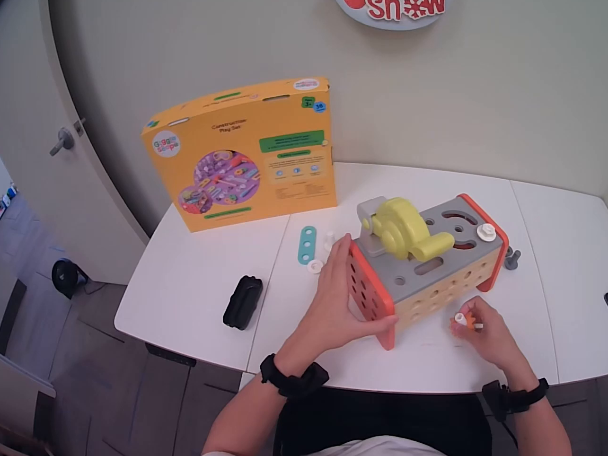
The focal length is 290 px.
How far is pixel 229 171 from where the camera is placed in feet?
2.047

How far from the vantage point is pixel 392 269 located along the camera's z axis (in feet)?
1.307

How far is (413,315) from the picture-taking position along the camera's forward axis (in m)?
0.420

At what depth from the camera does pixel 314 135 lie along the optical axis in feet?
1.858

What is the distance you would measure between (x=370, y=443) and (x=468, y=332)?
27.3 centimetres

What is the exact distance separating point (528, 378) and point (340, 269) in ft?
1.079

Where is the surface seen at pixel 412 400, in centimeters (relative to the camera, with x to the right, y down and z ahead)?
(19.9, 34.3, 47.5)

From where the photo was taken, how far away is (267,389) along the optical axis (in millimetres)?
346

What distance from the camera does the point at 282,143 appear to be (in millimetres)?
579

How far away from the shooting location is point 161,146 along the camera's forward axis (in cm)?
55.4

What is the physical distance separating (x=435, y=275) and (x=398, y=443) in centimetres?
33.2

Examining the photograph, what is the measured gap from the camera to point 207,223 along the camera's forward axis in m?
0.726

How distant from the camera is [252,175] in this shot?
2.075ft

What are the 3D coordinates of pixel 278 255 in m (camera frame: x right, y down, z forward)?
(-0.058, 0.061, 0.653)

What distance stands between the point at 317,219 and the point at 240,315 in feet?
0.963

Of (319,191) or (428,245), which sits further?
(319,191)

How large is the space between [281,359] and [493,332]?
319 millimetres

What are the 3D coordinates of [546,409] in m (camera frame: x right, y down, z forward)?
(0.330, 0.265, 0.245)

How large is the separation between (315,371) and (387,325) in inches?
5.43
